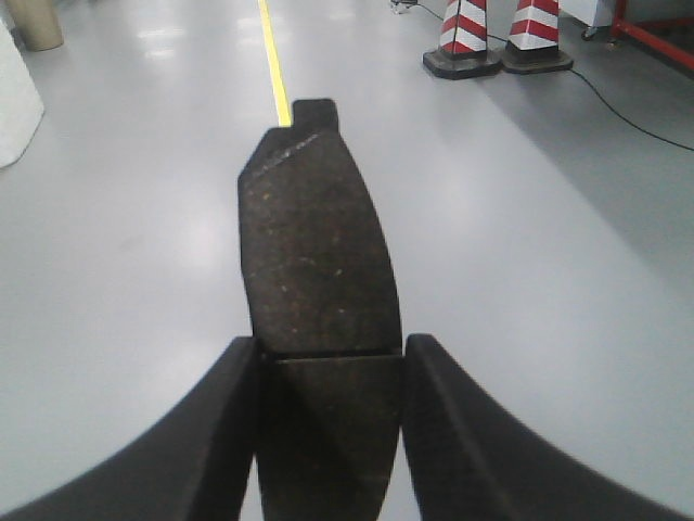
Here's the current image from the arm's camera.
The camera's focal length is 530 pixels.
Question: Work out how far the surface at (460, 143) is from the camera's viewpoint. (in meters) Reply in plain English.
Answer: Somewhere near 2.04 m.

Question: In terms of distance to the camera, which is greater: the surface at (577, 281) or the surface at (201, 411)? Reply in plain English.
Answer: It would be the surface at (577, 281).

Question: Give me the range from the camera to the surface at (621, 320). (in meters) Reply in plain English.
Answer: The camera is 1.31 m from the surface at (621, 320).

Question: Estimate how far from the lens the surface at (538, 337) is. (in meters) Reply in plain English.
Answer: 1.29 m from the camera.

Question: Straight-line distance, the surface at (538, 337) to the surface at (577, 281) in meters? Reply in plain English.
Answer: The distance is about 0.24 m.

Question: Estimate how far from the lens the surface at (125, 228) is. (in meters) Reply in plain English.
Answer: Maybe 1.72 m.

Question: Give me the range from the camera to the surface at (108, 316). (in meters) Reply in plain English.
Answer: Maybe 1.41 m.

